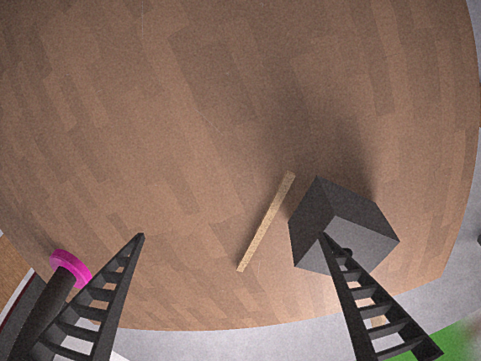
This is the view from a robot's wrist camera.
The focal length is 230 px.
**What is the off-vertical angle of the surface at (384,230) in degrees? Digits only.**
1

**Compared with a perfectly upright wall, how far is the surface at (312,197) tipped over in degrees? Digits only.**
0

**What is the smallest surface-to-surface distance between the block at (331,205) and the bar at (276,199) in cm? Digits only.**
1.8

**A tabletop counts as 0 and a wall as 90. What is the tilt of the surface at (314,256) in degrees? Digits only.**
0

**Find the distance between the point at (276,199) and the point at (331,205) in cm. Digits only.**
6.3

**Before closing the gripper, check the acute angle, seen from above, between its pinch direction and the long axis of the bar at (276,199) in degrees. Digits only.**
72

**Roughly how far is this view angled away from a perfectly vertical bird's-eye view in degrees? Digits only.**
29

